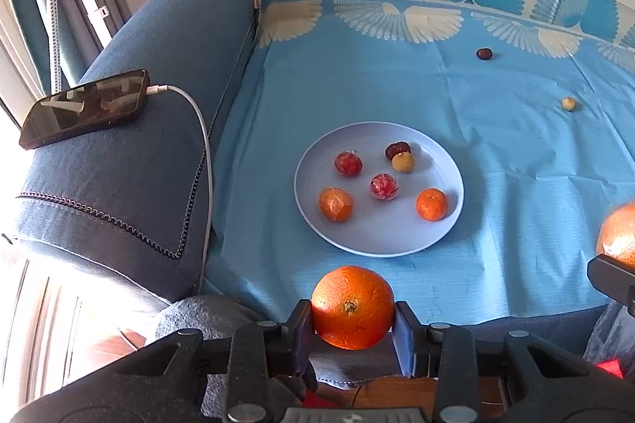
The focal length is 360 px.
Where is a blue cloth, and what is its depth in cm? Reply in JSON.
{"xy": [544, 172], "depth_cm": 45.4}
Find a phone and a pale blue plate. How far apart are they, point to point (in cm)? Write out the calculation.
Phone: at (106, 103), depth ~ 28.8 cm
Pale blue plate: at (380, 229), depth ~ 40.2 cm
Offset across the image ~ 31.0 cm
Depth offset = 40.2 - 28.8 = 11.4 cm
Total distance = sqrt(offset across the image**2 + depth offset**2) = sqrt(31.0**2 + 11.4**2) = 33.0 cm
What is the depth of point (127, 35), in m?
0.371
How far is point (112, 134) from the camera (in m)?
0.284
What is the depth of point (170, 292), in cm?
31.8
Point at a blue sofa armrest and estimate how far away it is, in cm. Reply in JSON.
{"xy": [114, 203], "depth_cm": 26.3}
